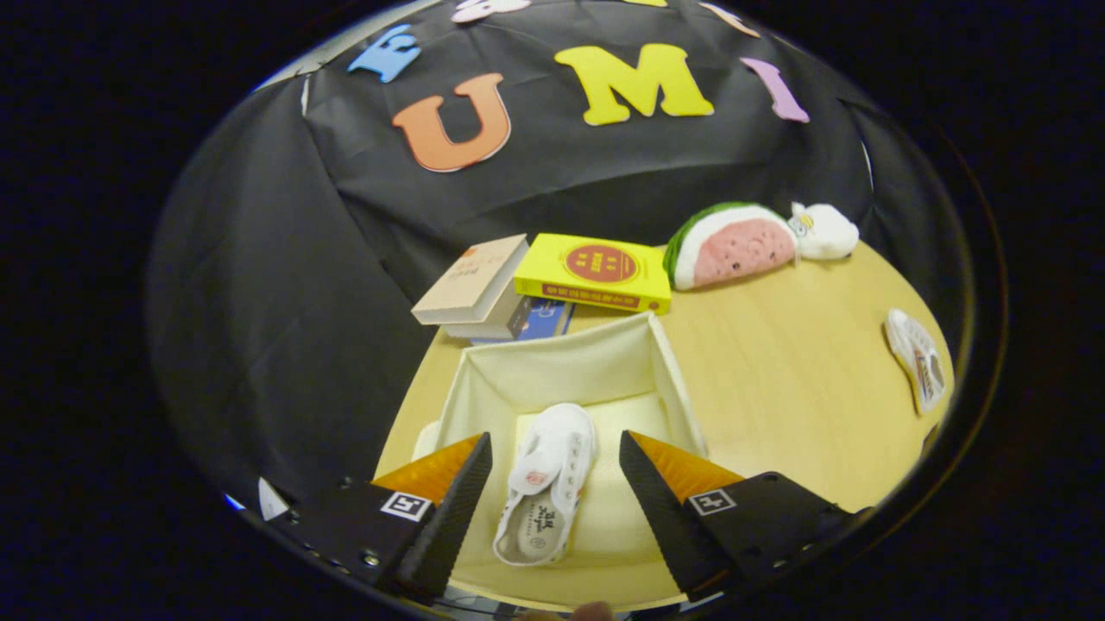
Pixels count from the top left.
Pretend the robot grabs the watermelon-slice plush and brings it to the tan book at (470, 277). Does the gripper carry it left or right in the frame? left
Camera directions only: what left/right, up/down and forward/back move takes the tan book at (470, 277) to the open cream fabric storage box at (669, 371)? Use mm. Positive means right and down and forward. +256, +132, -314
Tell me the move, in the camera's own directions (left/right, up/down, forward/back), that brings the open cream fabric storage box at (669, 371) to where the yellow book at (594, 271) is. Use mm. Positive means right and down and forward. -25, -134, +271
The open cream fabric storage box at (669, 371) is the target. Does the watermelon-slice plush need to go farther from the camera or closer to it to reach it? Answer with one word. closer
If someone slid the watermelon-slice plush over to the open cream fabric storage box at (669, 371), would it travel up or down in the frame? down
